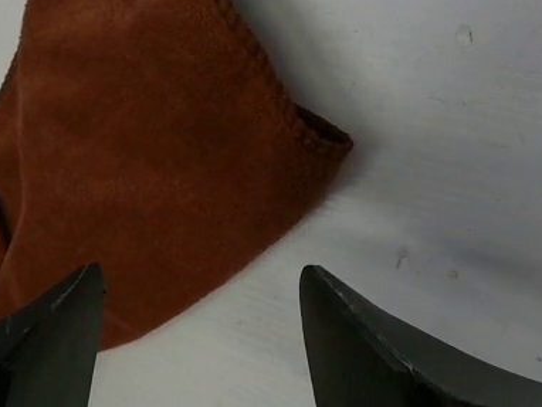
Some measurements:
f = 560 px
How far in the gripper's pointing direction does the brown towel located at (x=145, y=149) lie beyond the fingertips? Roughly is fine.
roughly 0.06 m
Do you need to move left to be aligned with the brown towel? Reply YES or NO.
YES
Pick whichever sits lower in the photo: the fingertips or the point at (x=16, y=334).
the point at (x=16, y=334)
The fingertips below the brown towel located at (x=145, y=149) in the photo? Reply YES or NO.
YES
